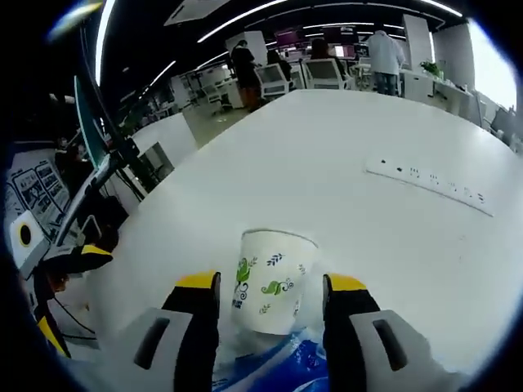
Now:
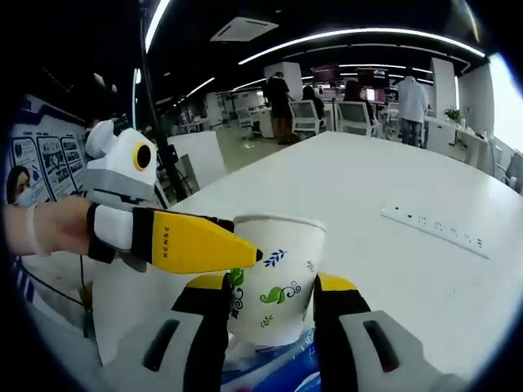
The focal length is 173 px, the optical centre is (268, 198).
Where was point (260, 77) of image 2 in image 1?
[222, 51]
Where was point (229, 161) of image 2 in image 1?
[200, 139]
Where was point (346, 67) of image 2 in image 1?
[310, 28]
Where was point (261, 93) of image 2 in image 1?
[225, 66]
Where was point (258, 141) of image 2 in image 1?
[229, 114]
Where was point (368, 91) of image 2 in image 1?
[337, 48]
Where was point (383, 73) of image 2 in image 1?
[351, 29]
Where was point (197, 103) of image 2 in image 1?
[162, 89]
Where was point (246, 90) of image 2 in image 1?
[210, 66]
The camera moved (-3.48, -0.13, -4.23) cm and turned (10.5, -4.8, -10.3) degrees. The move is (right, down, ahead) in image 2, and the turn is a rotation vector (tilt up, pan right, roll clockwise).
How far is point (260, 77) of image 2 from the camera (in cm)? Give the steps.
Match in image 1: (222, 51)
Lens distortion: too large to triangulate
Depth by eye ~ 464.4 cm
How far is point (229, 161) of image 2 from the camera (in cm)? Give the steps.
Match in image 1: (200, 139)
Lens distortion: too large to triangulate
Depth by eye ~ 304.7 cm
